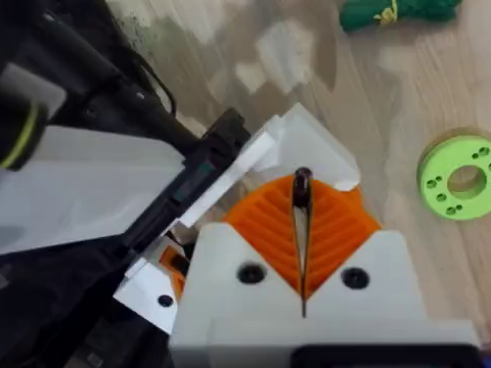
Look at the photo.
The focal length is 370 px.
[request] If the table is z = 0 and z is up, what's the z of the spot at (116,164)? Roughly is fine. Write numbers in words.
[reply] two hundred thirty-six millimetres
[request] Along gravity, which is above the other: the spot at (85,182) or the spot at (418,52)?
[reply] the spot at (85,182)
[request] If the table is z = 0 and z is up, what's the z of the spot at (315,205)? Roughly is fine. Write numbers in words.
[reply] two hundred forty-seven millimetres
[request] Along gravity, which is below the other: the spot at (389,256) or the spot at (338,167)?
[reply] the spot at (338,167)
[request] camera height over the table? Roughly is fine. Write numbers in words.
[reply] three hundred seventy-nine millimetres
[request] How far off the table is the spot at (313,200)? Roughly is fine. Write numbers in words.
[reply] two hundred forty-five millimetres
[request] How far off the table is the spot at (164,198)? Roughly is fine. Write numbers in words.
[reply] one hundred ninety-nine millimetres
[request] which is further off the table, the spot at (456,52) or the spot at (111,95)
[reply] the spot at (111,95)
